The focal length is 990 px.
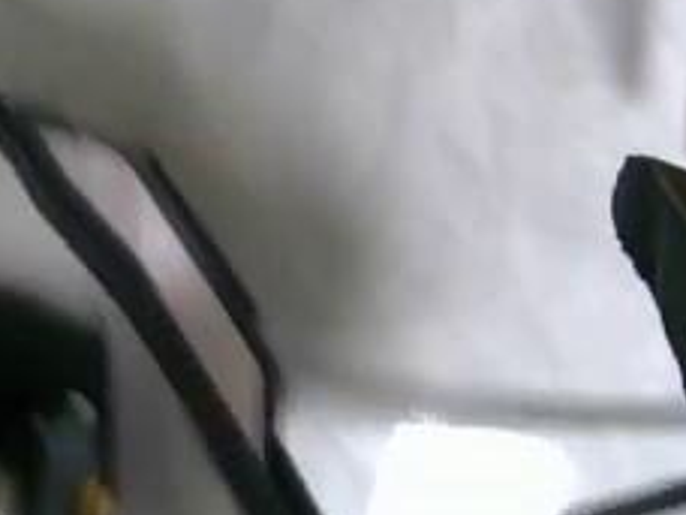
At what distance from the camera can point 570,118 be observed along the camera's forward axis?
73.5cm

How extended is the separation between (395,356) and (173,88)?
25.9 centimetres

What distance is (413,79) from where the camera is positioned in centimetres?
73.1

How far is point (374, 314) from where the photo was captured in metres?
0.75

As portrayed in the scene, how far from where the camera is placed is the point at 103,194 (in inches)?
20.69

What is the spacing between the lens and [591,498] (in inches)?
30.97

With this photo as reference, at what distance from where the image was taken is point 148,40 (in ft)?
2.38

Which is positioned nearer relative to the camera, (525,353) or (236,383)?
(236,383)

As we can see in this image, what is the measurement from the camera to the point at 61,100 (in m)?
0.72

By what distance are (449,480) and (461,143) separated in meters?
0.25

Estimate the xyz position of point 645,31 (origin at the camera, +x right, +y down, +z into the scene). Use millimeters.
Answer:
(210, -161, 733)

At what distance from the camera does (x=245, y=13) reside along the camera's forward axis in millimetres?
725

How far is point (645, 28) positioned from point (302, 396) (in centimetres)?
36.0

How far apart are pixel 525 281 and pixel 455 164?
0.324 feet

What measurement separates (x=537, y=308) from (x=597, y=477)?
5.34 inches

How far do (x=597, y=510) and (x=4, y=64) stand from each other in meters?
0.56

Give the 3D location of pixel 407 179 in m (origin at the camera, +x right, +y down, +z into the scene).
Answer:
(0.045, -0.058, 0.737)

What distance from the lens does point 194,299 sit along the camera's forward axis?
0.54 meters

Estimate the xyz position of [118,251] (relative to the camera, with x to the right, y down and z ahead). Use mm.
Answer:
(-116, -3, 500)

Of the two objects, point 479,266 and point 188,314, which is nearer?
point 188,314
